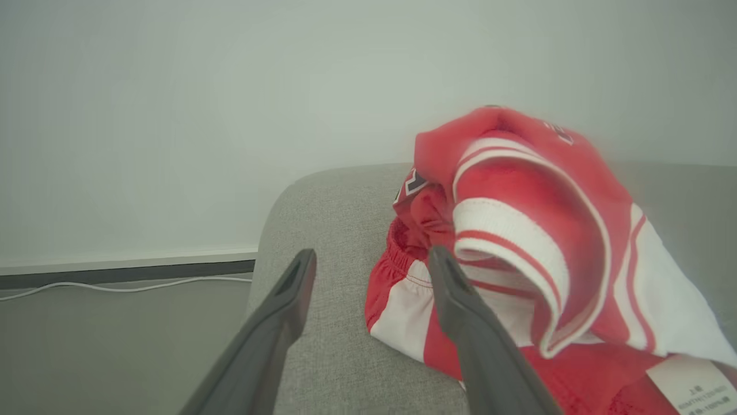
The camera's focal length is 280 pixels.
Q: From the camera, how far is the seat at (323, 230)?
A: About 0.268 metres
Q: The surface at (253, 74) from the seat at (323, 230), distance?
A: About 0.312 metres
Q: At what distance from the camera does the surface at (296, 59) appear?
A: About 0.421 metres
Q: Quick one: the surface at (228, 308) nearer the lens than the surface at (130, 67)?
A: No
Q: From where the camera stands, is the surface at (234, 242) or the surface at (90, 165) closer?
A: The surface at (90, 165)
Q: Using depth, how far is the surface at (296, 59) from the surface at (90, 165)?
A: About 0.398 metres
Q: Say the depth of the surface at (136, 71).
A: About 0.397 metres
